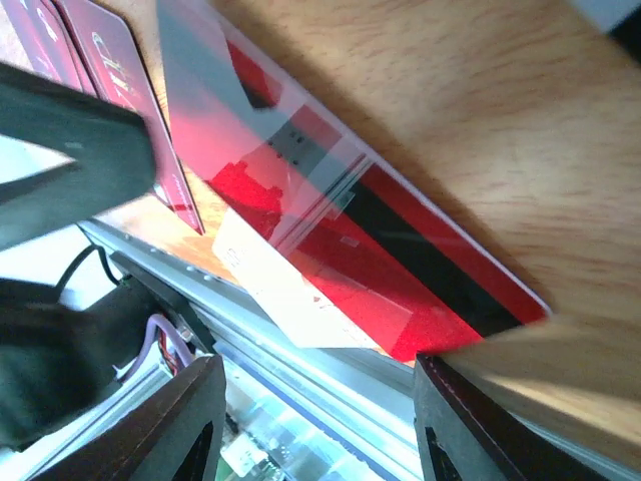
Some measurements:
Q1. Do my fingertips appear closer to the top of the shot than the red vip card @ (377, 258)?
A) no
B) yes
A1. A

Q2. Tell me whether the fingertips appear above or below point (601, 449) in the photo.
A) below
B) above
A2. B

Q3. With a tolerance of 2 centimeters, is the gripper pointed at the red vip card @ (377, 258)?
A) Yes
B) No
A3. B

